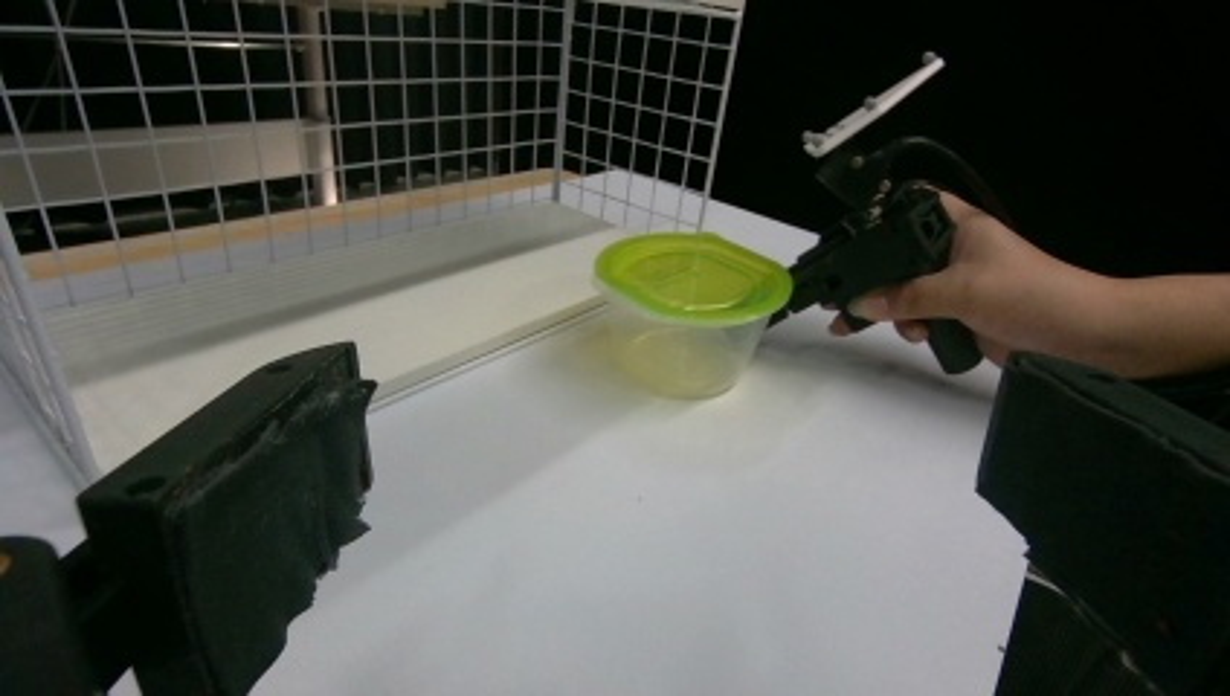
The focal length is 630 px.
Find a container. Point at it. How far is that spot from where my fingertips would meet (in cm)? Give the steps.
Where the fingertips would meet: at (668, 390), depth ≈ 11.4 cm
Container: at (683, 311), depth ≈ 31.7 cm
Forward = object depth - fingertip depth = 31.7 - 11.4 = 20.3 cm
Right of the fingertips ≈ 2.4 cm
Down from the fingertips ≈ -2.6 cm
Distance = √(forward² + right² + down²) = √(20.3² + 2.4² + (-2.6)²) = 20.6 cm
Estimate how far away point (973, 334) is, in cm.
35.8
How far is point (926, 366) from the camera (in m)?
0.417
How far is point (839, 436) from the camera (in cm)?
33.6
